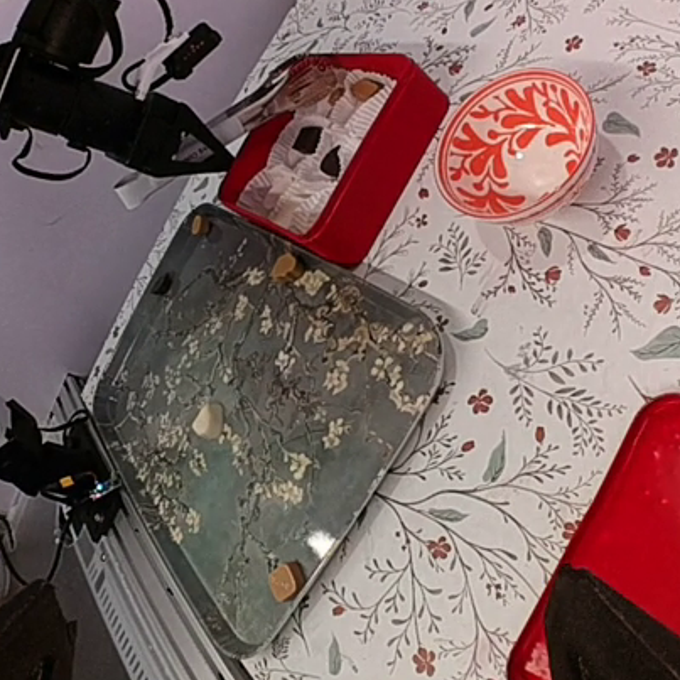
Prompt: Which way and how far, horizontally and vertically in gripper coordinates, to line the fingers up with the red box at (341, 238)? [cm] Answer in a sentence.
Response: The sideways and vertical offset from the gripper's axis to the red box at (341, 238) is 3.2 cm to the right and 4.5 cm down.

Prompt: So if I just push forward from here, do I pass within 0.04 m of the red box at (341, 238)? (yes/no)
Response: no

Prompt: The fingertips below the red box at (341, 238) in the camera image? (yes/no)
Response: Yes.

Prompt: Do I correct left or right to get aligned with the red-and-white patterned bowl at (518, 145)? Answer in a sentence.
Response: The side of the gripper that the red-and-white patterned bowl at (518, 145) is on is the right.

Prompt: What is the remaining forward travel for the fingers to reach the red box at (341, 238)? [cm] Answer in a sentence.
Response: The along-axis distance from the fingertips to the red box at (341, 238) works out to 37.6 cm.

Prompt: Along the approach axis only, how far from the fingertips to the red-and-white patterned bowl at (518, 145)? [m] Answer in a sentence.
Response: Counting only the direction the gripper points, the red-and-white patterned bowl at (518, 145) is ahead of the jaw tips by 0.328 m.

